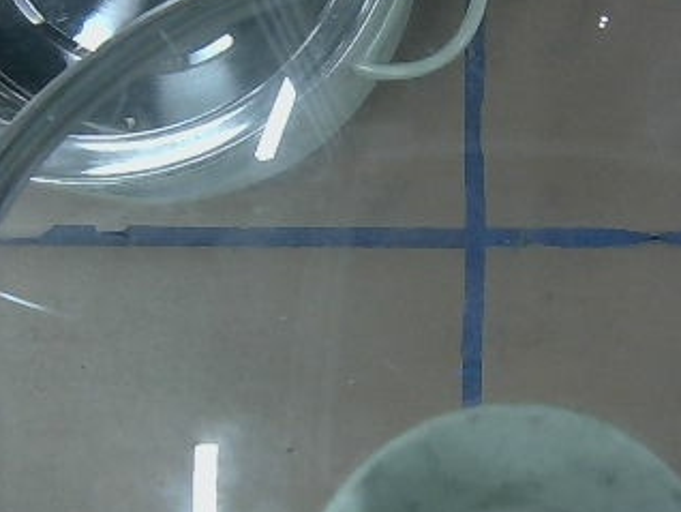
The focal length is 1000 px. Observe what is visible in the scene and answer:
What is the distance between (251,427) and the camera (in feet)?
1.664

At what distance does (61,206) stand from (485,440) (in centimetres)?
38.7

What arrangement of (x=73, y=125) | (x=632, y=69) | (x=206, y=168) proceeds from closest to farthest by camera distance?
(x=73, y=125), (x=206, y=168), (x=632, y=69)

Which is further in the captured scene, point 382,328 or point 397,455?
point 382,328

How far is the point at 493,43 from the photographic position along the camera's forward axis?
1.612ft

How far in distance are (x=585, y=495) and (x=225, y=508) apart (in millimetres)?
378

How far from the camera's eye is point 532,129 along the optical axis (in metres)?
0.492

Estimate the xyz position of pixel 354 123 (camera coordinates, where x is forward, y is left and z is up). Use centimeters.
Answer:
(49.7, -0.7, 6.6)

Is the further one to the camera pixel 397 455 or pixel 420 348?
pixel 420 348

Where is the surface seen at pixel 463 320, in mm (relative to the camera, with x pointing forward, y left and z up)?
(498, -62, -32)

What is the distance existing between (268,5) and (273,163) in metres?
0.209

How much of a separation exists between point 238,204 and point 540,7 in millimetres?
178

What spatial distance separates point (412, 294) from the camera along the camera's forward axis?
0.499m

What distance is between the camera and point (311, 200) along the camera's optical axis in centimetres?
50.0

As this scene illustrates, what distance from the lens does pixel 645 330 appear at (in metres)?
0.493

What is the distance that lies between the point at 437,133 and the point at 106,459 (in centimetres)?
23.3

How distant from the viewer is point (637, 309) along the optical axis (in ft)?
1.616

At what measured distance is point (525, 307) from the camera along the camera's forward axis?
0.496 m

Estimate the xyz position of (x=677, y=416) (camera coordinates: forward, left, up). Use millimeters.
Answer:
(494, -172, -82)

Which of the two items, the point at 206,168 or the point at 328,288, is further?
the point at 328,288

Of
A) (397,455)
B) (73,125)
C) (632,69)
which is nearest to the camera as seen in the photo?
(397,455)

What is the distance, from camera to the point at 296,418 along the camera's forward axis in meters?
0.506

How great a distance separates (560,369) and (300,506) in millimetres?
149
